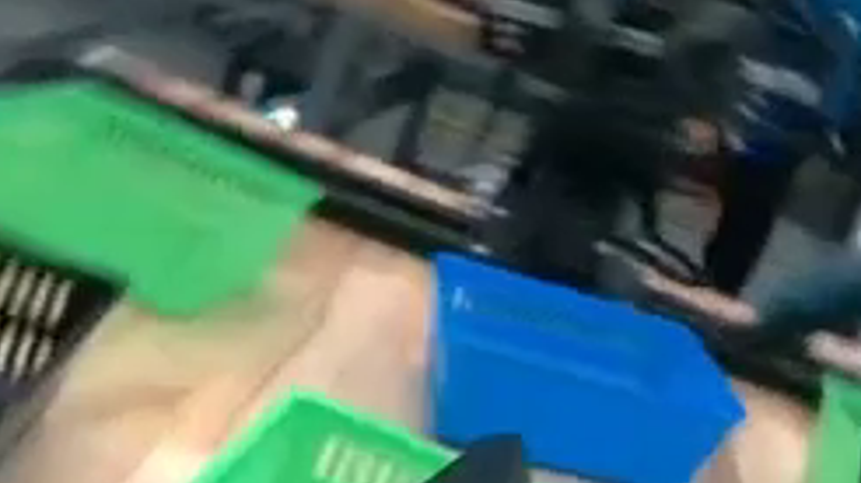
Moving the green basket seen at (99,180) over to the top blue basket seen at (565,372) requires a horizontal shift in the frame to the right.
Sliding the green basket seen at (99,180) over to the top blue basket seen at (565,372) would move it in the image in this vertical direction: down.
